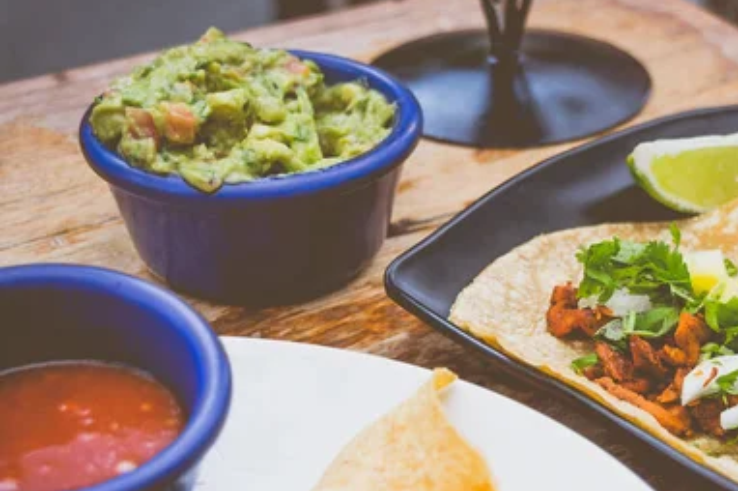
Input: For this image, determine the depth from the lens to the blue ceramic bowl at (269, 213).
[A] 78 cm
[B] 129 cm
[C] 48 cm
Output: [C]
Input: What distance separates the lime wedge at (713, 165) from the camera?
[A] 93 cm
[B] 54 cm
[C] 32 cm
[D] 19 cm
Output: [B]
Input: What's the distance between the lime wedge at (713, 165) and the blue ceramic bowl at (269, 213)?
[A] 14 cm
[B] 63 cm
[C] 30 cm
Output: [A]
